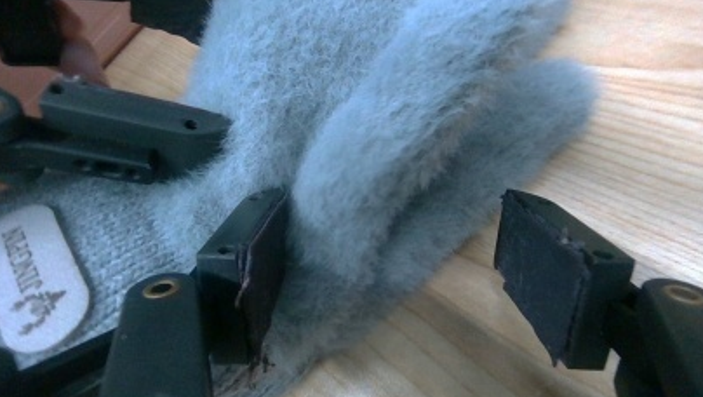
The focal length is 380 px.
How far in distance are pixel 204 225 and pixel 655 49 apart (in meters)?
0.160

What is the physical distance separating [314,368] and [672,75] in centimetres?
14.8

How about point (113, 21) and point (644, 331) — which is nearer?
point (644, 331)

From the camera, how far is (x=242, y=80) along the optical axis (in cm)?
11.6

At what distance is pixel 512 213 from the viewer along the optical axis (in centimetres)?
8.7

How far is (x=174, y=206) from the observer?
0.389 ft

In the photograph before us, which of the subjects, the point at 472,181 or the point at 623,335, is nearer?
the point at 623,335

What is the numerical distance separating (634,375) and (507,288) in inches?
1.69

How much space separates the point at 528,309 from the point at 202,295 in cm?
6.7

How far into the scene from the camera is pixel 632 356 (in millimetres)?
60

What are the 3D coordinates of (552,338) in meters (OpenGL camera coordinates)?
(0.039, -0.027, -0.072)

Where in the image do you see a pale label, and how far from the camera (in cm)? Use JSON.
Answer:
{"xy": [30, 279], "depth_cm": 10.8}

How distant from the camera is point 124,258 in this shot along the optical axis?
11.4cm

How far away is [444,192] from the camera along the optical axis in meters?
0.105

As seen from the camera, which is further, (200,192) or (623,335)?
(200,192)

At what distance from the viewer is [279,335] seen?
0.346 feet

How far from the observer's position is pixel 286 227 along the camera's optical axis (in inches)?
3.81

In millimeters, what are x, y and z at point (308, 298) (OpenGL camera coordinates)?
(-12, -28, -105)
